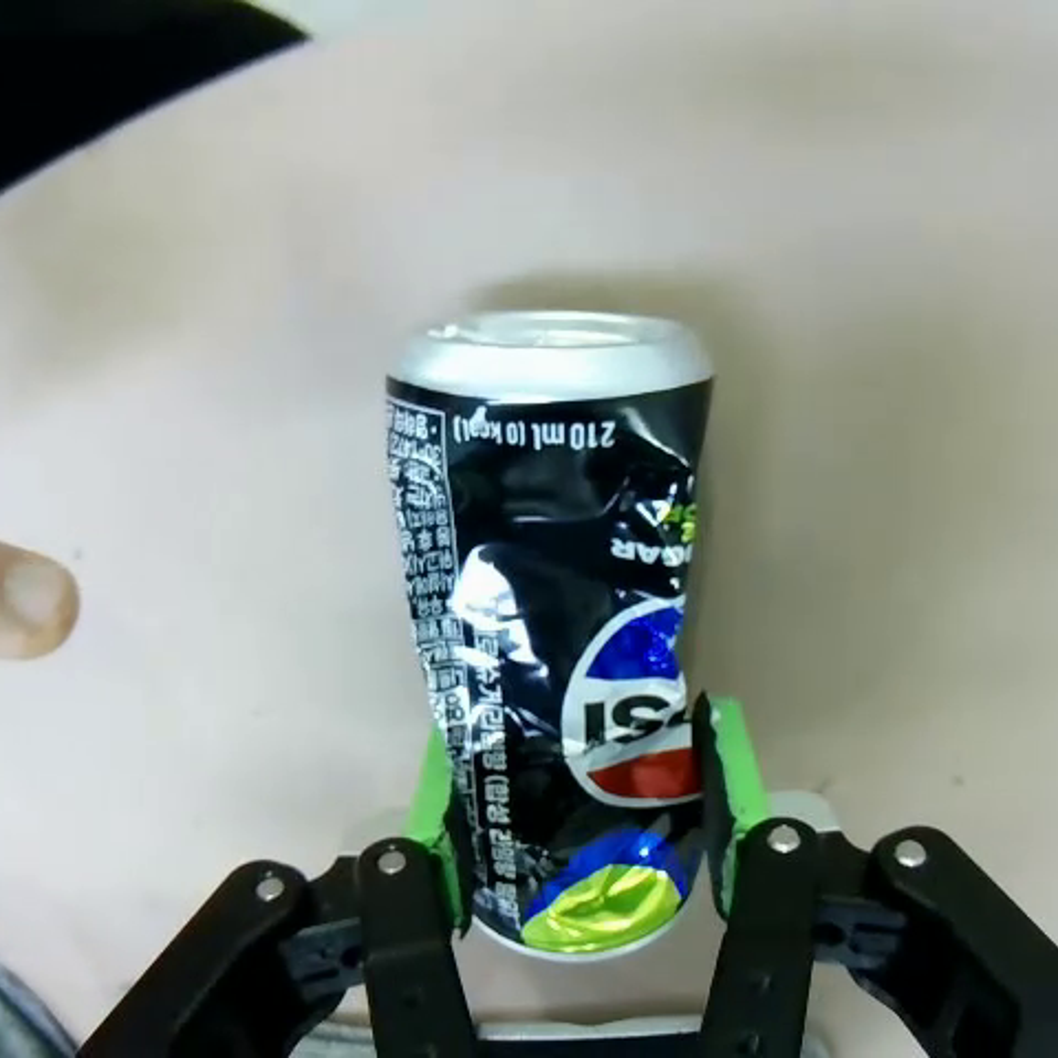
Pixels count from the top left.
**Question:** Edge to edge, how wide is the can at pixel 547,596, in mm?
**Answer:** About 40 millimeters

